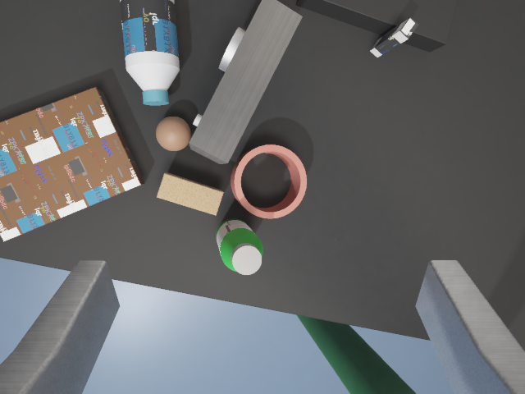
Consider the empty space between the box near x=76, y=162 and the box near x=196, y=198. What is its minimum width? 22 millimetres
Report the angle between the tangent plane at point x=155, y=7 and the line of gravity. 70°
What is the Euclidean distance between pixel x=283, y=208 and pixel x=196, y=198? 109 millimetres
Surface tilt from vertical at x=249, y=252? 90°
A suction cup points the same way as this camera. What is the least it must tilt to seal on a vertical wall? 79°
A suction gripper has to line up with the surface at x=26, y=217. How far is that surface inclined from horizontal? 0°
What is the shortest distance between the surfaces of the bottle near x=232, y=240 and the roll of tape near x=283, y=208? 16 millimetres
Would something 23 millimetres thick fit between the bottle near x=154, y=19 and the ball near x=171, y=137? no
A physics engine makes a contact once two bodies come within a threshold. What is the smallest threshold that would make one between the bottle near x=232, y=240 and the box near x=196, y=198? 19 millimetres
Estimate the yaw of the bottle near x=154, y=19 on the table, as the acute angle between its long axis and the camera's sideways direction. 86°
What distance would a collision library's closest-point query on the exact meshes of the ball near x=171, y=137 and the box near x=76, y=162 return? 38 millimetres
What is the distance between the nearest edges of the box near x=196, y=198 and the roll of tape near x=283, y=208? 14 millimetres
